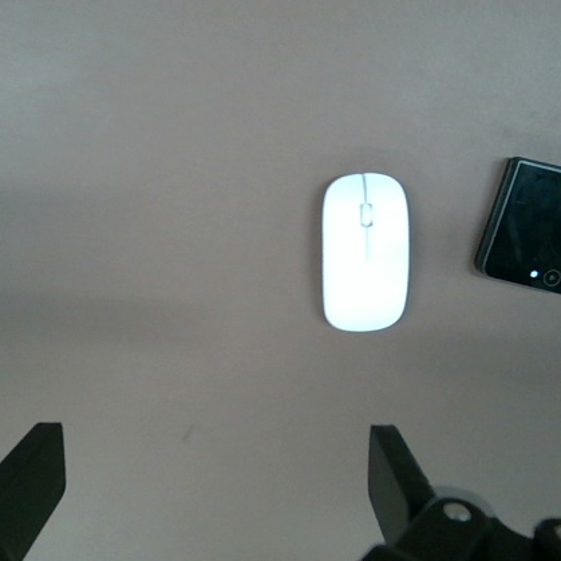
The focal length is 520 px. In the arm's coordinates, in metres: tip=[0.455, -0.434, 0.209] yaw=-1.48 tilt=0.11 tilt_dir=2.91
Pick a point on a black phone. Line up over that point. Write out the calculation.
Black phone: at (549, 214)
Where the gripper would land: (245, 286)
Gap right in the picture ≈ 0.207 m
Gap up in the picture ≈ 0.050 m
Picture right, in the arm's axes = (cos(yaw), sin(yaw)) = (cos(-1.48), sin(-1.48)) = (0.091, -0.996)
Picture up, in the arm's axes = (-sin(yaw), cos(yaw)) = (0.996, 0.091)
Move = gap right · picture right + gap up · picture up = 0.207 · (0.091, -0.996) + 0.050 · (0.996, 0.091) = (0.069, -0.202) m
Goal = tip + move = (0.455, -0.434) + (0.069, -0.202) = (0.524, -0.636) m
Distance to move = √(0.069² + (-0.202)²) = 0.213 m
Already lined up (within 0.02 m)? 0.213 ≥ 0.02, so no
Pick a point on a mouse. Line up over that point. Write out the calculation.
Mouse: at (366, 205)
Where the gripper would land: (245, 286)
Gap right in the picture ≈ 0.082 m
Gap up in the picture ≈ 0.060 m
Picture right, in the arm's axes = (cos(yaw), sin(yaw)) = (cos(-1.48), sin(-1.48)) = (0.091, -0.996)
Picture up, in the arm's axes = (-sin(yaw), cos(yaw)) = (0.996, 0.091)
Move = gap right · picture right + gap up · picture up = 0.082 · (0.091, -0.996) + 0.060 · (0.996, 0.091) = (0.067, -0.076) m
Goal = tip + move = (0.455, -0.434) + (0.067, -0.076) = (0.522, -0.510) m
Distance to move = √(0.067² + (-0.076)²) = 0.101 m
Already lined up (within 0.02 m)? 0.101 ≥ 0.02, so no
